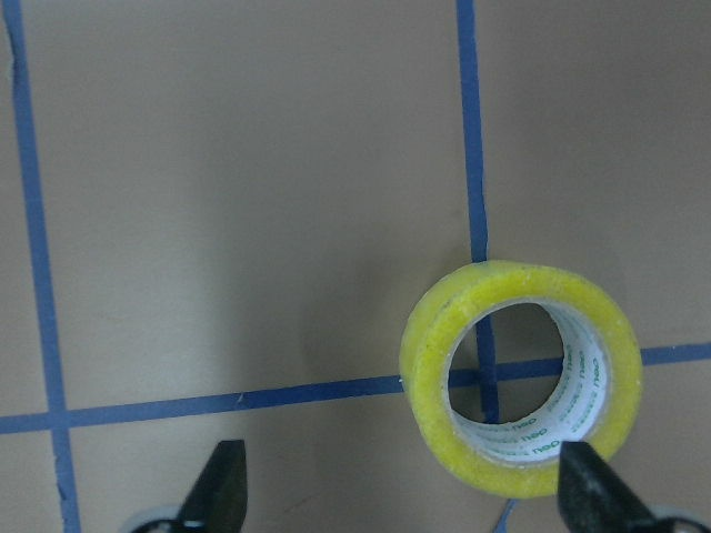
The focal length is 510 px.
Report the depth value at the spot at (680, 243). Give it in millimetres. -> 240 millimetres
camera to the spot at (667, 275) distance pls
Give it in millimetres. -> 242 millimetres
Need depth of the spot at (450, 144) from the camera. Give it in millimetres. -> 232 millimetres
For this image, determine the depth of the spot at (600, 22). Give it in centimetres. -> 22.7 centimetres
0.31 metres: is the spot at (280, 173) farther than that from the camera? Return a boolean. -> False
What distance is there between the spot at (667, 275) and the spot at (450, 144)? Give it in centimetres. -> 12.0 centimetres
